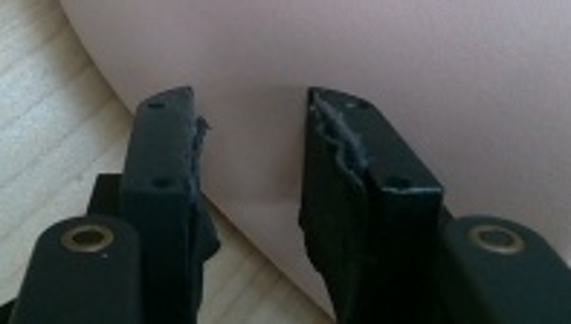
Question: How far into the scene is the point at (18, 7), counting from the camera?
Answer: About 0.130 metres from the camera.

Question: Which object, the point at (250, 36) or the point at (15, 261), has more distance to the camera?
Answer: The more distant is the point at (15, 261).

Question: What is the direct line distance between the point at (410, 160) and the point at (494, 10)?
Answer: About 0.023 metres.

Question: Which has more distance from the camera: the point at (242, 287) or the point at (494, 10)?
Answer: The point at (242, 287) is the farther one.

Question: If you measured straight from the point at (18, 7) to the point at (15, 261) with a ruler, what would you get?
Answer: My estimate is 0.056 metres.

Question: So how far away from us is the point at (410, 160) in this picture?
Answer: Somewhere near 0.079 metres.

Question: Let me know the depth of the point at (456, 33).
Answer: It's about 0.085 metres away.

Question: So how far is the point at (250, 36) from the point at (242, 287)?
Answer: My estimate is 0.063 metres.

